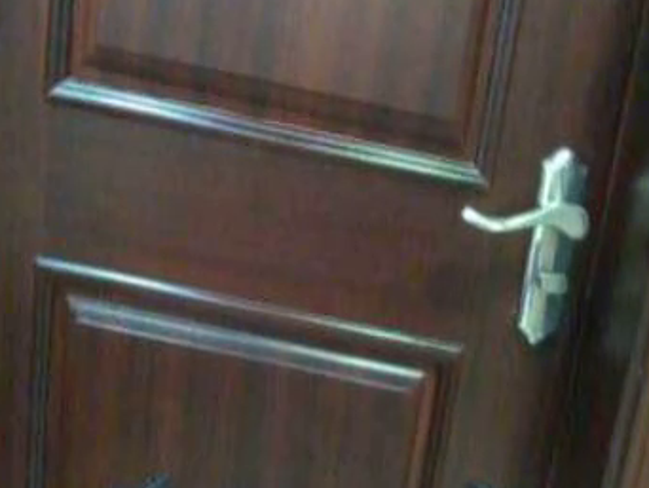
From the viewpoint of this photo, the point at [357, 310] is 607 millimetres away.
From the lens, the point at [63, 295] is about 594 millimetres away.
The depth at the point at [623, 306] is 551 millimetres.
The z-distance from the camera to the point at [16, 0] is 561 millimetres.
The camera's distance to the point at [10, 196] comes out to 580 millimetres.
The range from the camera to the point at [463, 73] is 587 millimetres.
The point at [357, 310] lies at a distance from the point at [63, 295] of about 290 millimetres.
